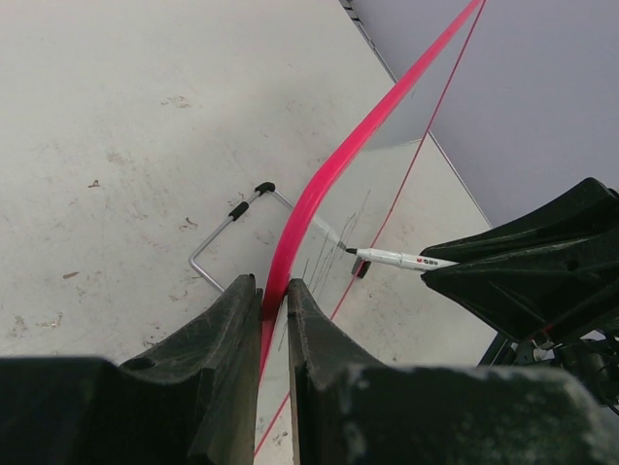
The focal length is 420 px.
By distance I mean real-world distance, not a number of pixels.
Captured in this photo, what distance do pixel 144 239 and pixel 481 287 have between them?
28.9cm

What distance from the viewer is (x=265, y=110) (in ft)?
1.884

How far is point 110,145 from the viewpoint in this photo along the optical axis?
1.333 feet

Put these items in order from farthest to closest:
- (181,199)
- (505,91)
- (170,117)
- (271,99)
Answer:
(505,91), (271,99), (170,117), (181,199)

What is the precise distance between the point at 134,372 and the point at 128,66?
18.98 inches

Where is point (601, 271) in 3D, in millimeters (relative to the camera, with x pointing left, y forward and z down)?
(-173, 257, 23)

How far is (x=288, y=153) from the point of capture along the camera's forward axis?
0.564 metres

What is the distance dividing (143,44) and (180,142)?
139 millimetres

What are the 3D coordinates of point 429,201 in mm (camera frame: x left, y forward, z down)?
(-206, 737, -53)

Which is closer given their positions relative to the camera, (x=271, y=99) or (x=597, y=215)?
(x=597, y=215)

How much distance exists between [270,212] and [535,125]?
1.902 feet

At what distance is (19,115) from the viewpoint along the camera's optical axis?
0.363 meters

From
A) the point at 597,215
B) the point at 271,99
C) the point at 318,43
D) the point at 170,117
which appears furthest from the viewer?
the point at 318,43

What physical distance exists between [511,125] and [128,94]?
694 mm

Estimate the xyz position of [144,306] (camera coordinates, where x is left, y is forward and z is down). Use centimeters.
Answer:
(14.5, 35.9, 6.5)

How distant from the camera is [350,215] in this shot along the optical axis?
0.583 m

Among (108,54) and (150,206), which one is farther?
(108,54)

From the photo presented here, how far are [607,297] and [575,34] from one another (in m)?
0.640

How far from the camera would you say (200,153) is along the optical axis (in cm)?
47.1

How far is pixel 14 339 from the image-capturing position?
292mm

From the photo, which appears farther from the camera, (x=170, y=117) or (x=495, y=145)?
(x=495, y=145)

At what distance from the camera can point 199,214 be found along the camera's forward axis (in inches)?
17.16

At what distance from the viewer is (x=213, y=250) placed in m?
0.427
